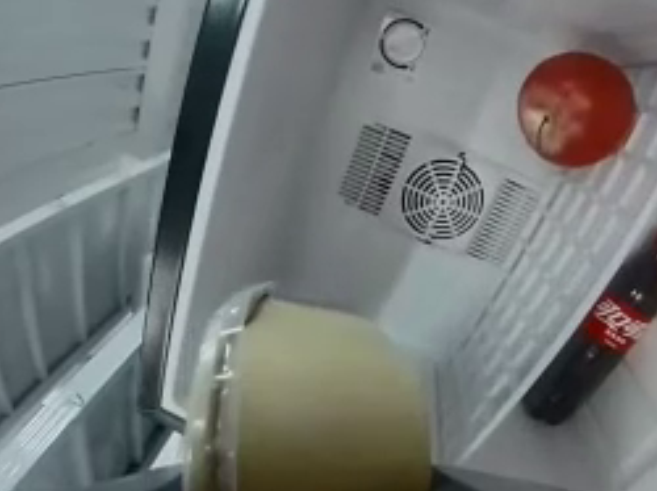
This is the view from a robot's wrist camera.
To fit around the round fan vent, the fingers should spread three inches.
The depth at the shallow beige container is three inches.
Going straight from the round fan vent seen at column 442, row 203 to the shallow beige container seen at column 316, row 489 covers fourteen inches.
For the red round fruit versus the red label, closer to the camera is the red round fruit.
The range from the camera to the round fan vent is fifteen inches.
